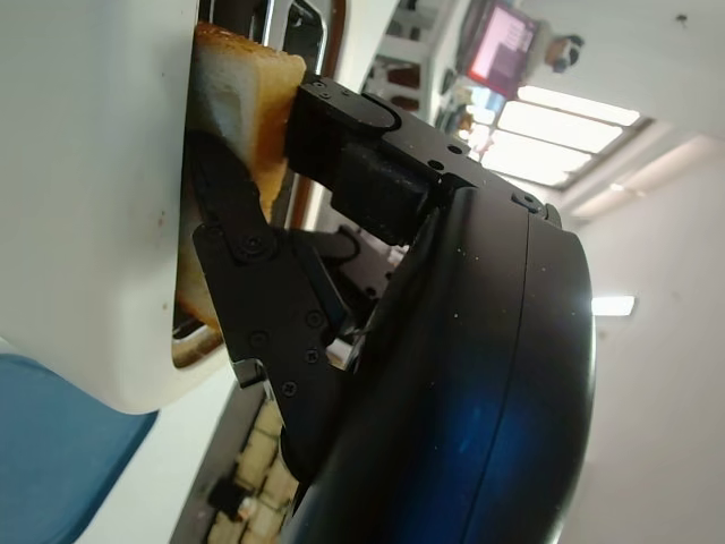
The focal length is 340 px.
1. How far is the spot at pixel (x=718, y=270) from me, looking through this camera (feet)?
7.6 feet
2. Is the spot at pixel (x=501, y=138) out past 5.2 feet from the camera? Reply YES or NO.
YES
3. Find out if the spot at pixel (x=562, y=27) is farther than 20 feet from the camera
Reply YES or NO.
NO
